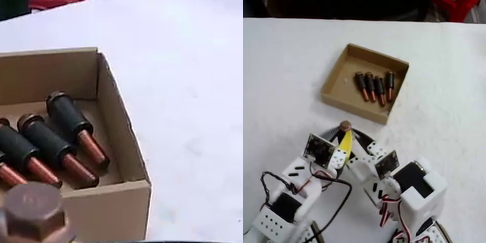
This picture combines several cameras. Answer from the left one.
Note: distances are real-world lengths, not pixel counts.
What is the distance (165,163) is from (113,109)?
56 mm

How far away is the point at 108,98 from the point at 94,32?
13.7 cm

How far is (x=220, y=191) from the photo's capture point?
31.8 cm

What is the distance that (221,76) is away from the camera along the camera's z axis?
0.43 metres

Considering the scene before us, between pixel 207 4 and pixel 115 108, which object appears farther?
pixel 207 4

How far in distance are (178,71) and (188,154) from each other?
0.363 ft

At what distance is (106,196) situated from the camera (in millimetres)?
262

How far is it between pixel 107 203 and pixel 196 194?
0.248 ft

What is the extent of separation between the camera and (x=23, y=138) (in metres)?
0.34

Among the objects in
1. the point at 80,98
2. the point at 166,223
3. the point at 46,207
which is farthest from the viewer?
the point at 80,98

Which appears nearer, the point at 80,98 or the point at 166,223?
the point at 166,223

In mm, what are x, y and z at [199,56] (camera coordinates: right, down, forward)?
(72, -60, 453)

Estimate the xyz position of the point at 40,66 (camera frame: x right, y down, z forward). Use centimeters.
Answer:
(-6.7, -4.6, 37.5)

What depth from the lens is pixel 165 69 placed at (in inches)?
16.99

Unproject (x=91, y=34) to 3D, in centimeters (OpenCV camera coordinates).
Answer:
(-3.0, -8.8, 47.0)

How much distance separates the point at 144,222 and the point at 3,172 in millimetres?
107

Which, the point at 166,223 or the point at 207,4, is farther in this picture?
the point at 207,4

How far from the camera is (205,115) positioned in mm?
382

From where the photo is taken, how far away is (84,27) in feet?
1.57

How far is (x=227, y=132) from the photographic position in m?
0.37

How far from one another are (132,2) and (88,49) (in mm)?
174

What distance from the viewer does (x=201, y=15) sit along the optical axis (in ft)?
1.71

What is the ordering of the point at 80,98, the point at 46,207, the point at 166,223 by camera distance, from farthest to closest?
the point at 80,98, the point at 166,223, the point at 46,207
